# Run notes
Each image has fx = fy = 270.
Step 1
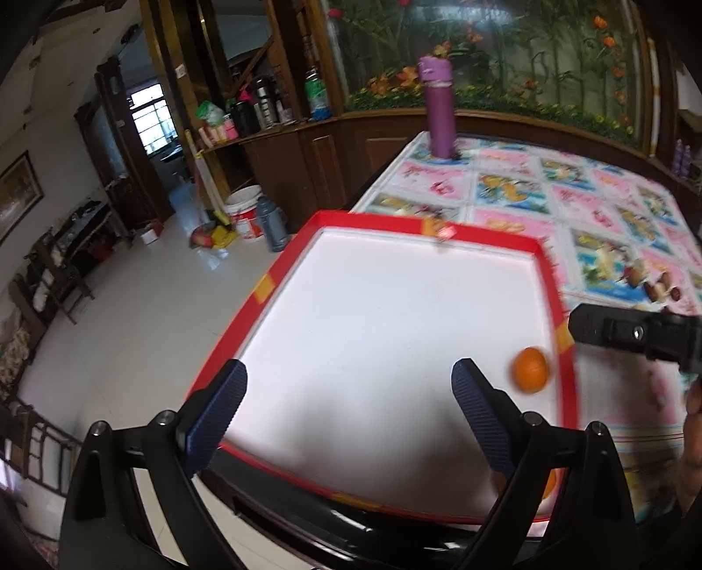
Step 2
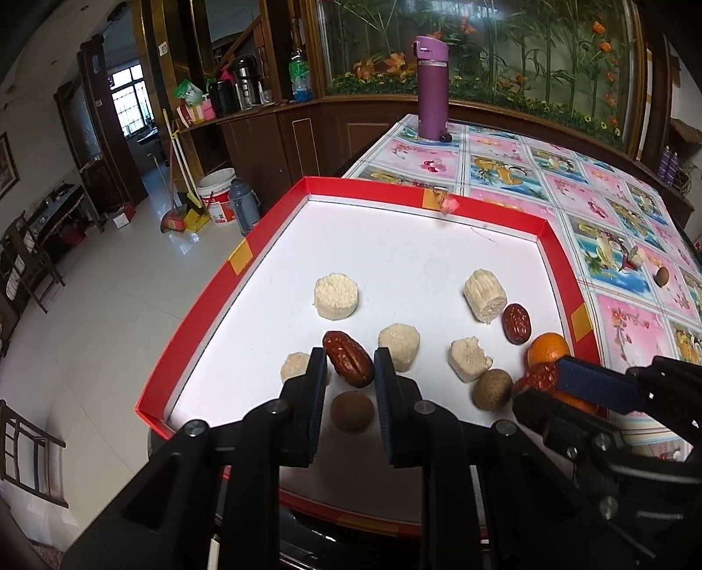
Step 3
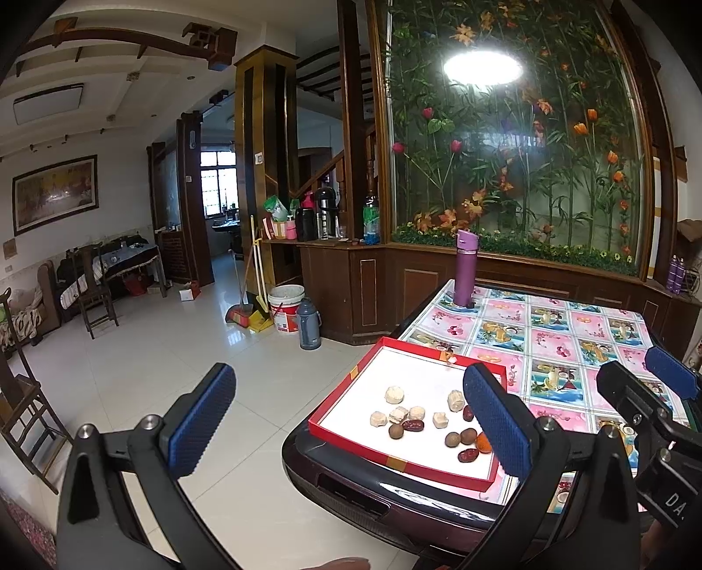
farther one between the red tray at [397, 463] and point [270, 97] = point [270, 97]
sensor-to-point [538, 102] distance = 97.6 cm
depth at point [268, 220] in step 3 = 206.0 cm
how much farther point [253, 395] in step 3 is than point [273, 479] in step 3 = 52.5 cm
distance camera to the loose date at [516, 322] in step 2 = 15.0 cm
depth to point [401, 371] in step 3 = 47.7 cm
